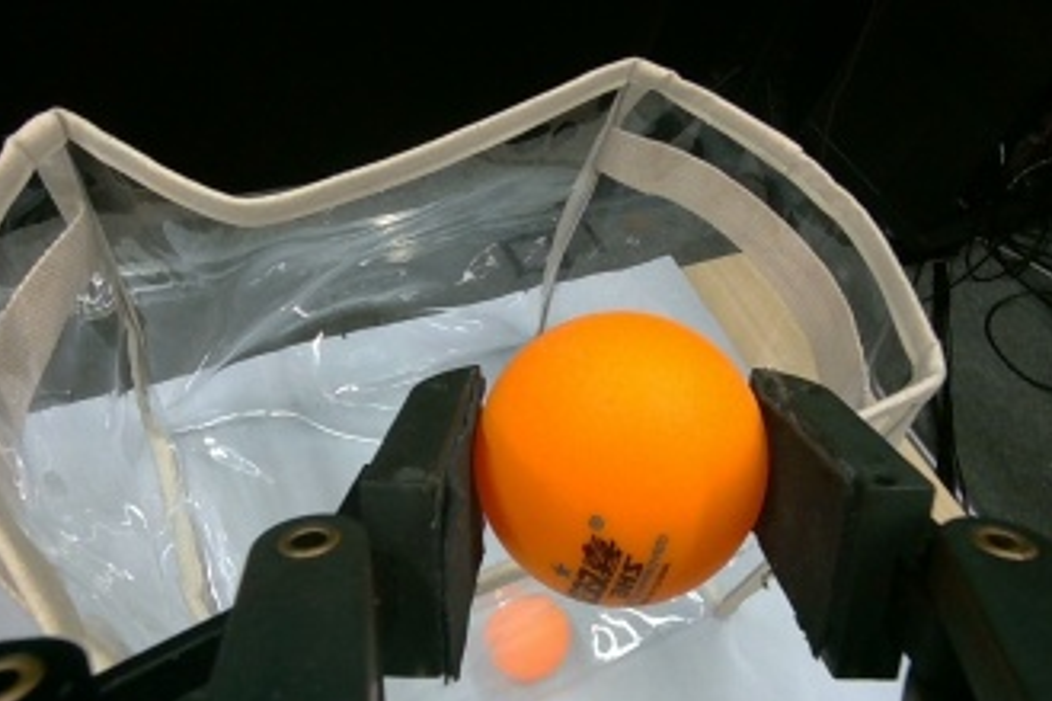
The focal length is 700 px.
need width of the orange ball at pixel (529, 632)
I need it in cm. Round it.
4 cm.
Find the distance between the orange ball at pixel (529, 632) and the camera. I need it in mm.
329 mm.
